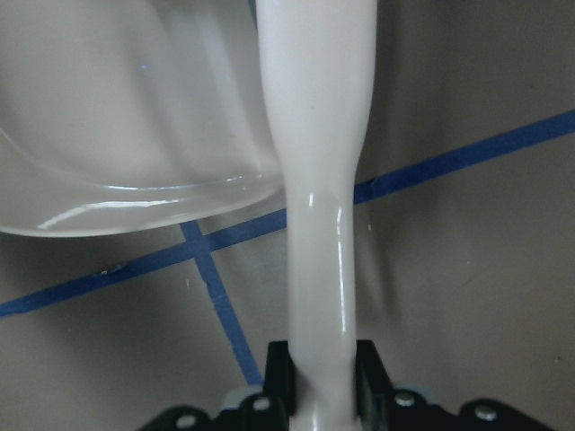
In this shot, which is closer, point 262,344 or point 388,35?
point 388,35

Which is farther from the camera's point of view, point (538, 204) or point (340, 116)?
point (538, 204)

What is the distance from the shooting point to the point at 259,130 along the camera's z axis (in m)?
0.202

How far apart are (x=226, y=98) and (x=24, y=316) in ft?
0.590

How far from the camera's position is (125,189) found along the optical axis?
216mm

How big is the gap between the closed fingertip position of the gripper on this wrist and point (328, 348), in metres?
0.027

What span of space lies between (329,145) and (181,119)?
3.79 inches

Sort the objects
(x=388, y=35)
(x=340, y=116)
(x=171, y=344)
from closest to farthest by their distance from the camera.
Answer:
(x=340, y=116) → (x=388, y=35) → (x=171, y=344)

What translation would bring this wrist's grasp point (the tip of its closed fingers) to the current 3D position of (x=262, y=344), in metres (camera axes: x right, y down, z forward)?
(-0.027, 0.014, 0.075)

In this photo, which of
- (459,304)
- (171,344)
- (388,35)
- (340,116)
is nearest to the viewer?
(340,116)

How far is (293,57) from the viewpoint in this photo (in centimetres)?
13.7

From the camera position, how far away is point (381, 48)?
19.1 cm

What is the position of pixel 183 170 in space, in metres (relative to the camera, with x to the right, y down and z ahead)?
(-0.053, -0.024, 0.210)

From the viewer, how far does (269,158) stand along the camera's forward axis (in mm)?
205

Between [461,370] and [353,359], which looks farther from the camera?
[461,370]

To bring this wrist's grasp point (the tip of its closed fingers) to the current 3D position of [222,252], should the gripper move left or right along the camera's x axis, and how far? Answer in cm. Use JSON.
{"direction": "left", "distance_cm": 4.8}

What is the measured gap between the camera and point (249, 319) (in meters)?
0.232

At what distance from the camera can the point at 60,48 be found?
20.2 cm

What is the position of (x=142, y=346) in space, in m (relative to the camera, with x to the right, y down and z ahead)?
(-0.086, 0.076, 0.244)

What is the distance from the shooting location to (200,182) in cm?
21.1

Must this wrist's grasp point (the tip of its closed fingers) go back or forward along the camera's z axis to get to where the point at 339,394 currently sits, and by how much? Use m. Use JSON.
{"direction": "back", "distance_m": 0.024}

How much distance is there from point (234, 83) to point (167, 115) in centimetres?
3.7

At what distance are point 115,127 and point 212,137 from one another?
50mm

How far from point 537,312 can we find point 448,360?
51 millimetres

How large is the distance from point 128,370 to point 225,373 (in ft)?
0.198

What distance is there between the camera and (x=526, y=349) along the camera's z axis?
218 mm

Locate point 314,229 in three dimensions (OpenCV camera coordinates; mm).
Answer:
(8, 4, 139)
